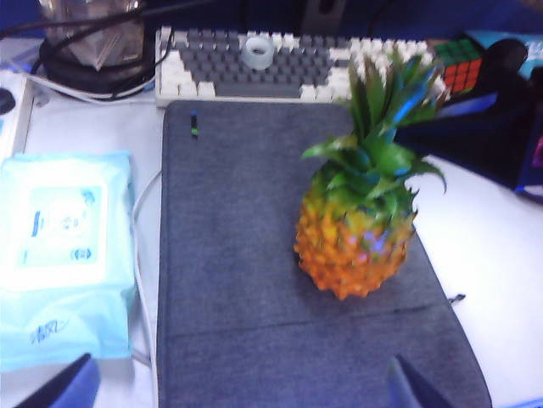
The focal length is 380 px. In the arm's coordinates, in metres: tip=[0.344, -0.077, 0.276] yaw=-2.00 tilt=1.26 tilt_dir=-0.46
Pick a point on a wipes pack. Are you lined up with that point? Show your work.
Wipes pack: at (66, 251)
Where the gripper would land, going straight down: below the image
Error right in the image ≈ -0.148 m
Error up in the image ≈ 0.150 m
Image right, in the arm's axes = (cos(yaw), sin(yaw)) = (cos(-2.00), sin(-2.00)) = (-0.416, -0.909)
Image up, in the arm's axes = (-sin(yaw), cos(yaw)) = (0.909, -0.416)
Move = error right × image right + error up × image up = -0.148 × (-0.416, -0.909) + 0.150 × (0.909, -0.416) = (0.198, 0.072) m
Goal = tip + move = (0.344, -0.077) + (0.198, 0.072) = (0.542, -0.005) m
Distance to move = √(0.198² + 0.072²) = 0.211 m
Lined up (within 0.02 m)? 0.211 ≥ 0.02, so no
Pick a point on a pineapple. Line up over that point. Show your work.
Pineapple: at (355, 229)
Where the gripper would land, going straight down: below the image
Error right in the image ≈ 0.082 m
Error up in the image ≈ 0.159 m
Image right, in the arm's axes = (cos(yaw), sin(yaw)) = (cos(-2.00), sin(-2.00)) = (-0.416, -0.909)
Image up, in the arm's axes = (-sin(yaw), cos(yaw)) = (0.909, -0.416)
Move = error right × image right + error up × image up = 0.082 × (-0.416, -0.909) + 0.159 × (0.909, -0.416) = (0.110, -0.141) m
Goal = tip + move = (0.344, -0.077) + (0.110, -0.141) = (0.454, -0.218) m
Distance to move = √(0.110² + (-0.141)²) = 0.179 m
Lined up before the move (within 0.02 m)? 0.179 ≥ 0.02, so no
